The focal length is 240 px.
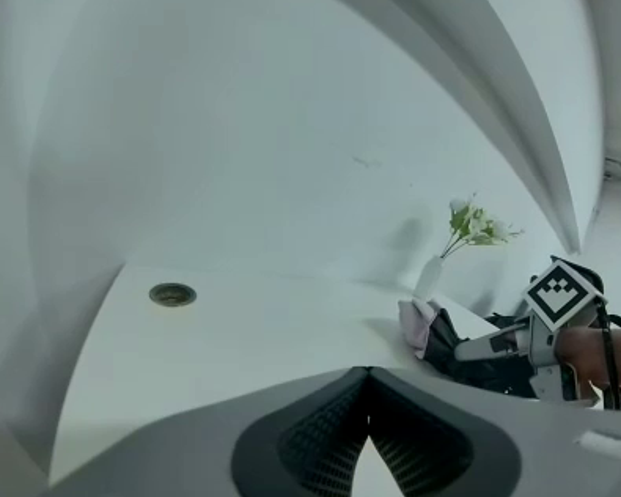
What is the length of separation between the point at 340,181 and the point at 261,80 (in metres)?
0.242

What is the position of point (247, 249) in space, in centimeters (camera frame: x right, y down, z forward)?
(-12.1, 0.1, 46.1)

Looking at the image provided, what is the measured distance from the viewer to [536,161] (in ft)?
2.638

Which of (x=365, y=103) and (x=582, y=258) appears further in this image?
(x=582, y=258)

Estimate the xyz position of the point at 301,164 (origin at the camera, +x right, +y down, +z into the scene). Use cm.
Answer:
(-2.1, -15.9, 44.2)

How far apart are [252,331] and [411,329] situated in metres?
0.244

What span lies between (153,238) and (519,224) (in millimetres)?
1483

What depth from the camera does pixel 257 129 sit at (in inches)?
15.37

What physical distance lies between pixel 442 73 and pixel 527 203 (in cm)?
97.0

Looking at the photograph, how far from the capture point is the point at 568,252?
216.4 centimetres

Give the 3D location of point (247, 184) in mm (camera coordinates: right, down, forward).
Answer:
(-113, -112, 419)

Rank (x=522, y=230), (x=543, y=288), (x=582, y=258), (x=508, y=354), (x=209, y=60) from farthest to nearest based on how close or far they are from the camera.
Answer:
1. (x=582, y=258)
2. (x=522, y=230)
3. (x=209, y=60)
4. (x=508, y=354)
5. (x=543, y=288)

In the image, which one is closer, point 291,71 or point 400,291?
point 291,71

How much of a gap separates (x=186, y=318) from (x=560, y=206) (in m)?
2.232

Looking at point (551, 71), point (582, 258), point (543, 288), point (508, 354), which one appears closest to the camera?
point (543, 288)

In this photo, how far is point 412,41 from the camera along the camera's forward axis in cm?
41.5

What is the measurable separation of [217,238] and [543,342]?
1.648 feet

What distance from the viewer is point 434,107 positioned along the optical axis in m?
0.505

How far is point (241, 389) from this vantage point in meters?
0.221

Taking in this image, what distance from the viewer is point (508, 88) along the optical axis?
0.499 metres

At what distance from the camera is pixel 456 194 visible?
2.129ft

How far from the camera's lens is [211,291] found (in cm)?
38.4

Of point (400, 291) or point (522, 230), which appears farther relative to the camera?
point (522, 230)
